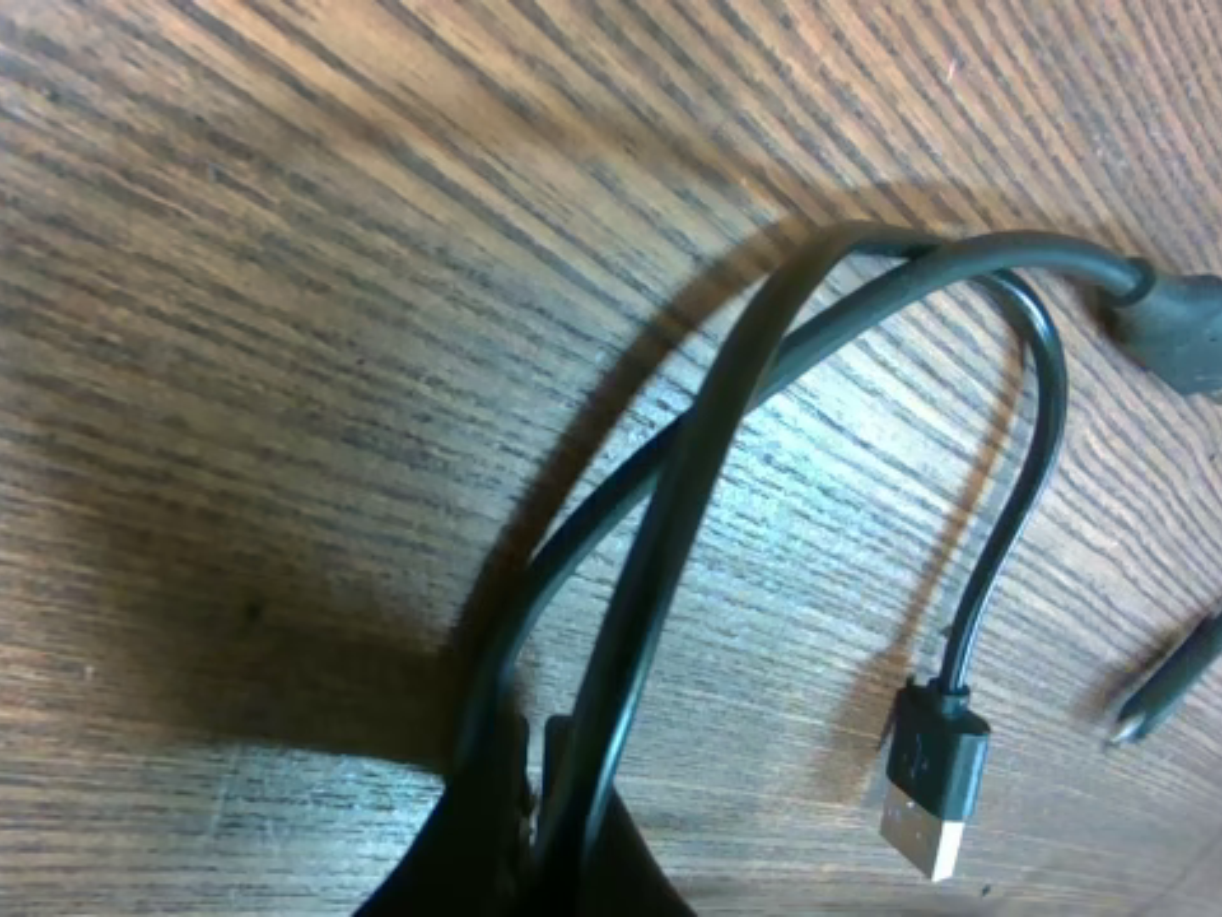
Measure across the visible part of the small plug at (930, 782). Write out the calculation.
Real size ~ 1.4 cm
Edge pixels: (890, 777), (975, 789)
Apparent size = sqrt((975 - 890)**2 + (789 - 777)**2) = 86 px
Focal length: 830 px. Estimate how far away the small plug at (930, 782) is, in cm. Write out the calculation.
Distance = focal length * real size / apparent size = 830 * 1.4 / 86 = 13.5 cm
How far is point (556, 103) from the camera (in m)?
0.07
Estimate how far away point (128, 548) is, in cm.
6.9
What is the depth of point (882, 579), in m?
0.12
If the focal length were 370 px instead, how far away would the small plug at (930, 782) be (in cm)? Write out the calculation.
Distance = focal length * real size / apparent size = 370 * 1.4 / 86 = 6.0 cm
